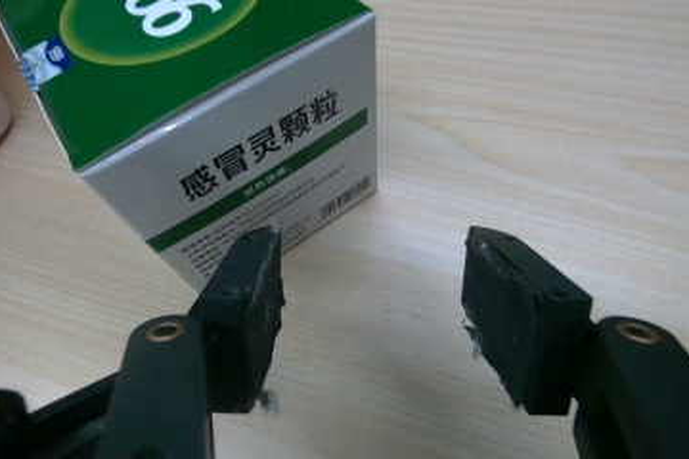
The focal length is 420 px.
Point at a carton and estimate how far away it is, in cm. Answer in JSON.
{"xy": [190, 106], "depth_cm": 8.7}
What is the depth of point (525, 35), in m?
0.20
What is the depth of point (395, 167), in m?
0.17
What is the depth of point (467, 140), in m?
0.17
